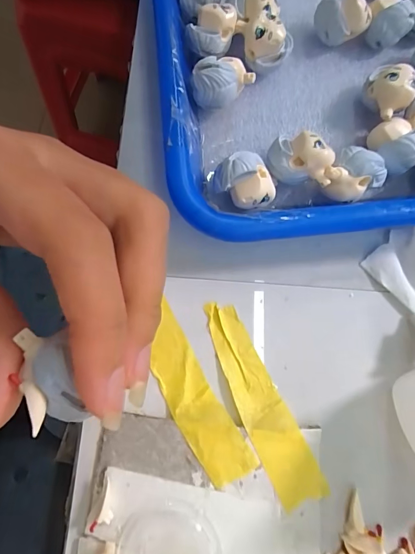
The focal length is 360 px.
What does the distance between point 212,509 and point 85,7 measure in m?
0.617

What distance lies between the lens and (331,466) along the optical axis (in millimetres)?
164

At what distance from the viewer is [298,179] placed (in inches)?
6.24

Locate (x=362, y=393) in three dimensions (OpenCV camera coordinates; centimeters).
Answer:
(6.7, 4.9, 17.1)

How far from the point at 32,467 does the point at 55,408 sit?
0.805 ft

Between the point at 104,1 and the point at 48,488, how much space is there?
0.590m

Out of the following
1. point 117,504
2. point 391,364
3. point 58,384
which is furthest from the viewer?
point 391,364

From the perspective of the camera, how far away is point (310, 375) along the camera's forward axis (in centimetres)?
17.1

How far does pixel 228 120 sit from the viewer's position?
6.89 inches

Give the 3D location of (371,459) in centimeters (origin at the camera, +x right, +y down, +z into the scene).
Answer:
(6.7, 7.4, 16.7)

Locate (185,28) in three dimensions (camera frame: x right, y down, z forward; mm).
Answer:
(-11, -128, 166)

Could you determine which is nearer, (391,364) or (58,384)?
(58,384)

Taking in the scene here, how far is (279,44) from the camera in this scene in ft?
0.534

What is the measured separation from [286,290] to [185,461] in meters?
0.085

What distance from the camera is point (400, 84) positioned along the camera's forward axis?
0.161 metres

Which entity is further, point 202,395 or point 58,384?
point 202,395

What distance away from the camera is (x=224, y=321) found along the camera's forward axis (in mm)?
170

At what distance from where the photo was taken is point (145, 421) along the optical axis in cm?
15.8

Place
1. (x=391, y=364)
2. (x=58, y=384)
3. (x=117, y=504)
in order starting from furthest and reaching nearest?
(x=391, y=364), (x=117, y=504), (x=58, y=384)

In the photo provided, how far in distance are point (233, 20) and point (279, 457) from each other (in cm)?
19.9

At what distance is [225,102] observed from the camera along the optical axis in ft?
0.544
